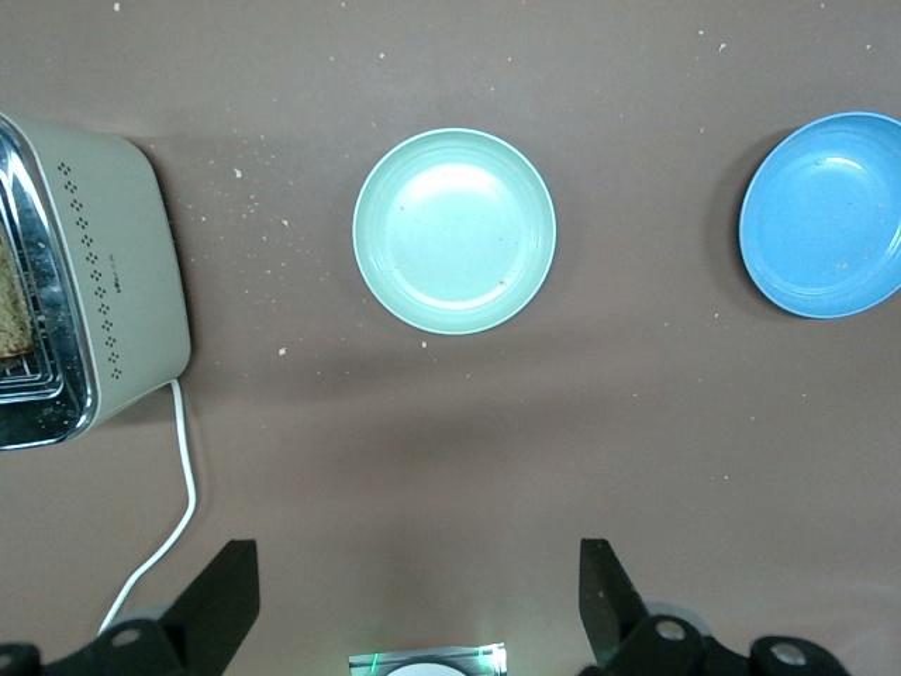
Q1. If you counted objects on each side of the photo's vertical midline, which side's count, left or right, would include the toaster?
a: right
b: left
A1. b: left

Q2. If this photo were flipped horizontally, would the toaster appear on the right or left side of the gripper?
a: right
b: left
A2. a: right

